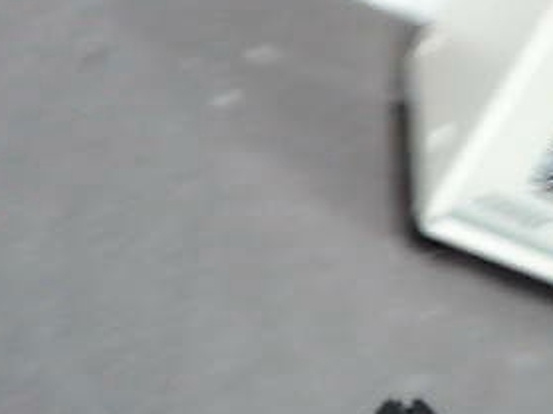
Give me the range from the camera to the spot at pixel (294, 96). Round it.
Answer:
around 23 in
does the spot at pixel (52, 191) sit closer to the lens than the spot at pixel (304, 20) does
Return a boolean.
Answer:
true
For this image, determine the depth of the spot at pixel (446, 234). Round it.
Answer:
around 18 in
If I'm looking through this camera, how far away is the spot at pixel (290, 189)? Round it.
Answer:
around 19 in
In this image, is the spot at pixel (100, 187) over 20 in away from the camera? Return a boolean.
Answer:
false
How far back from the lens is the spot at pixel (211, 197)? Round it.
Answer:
around 18 in
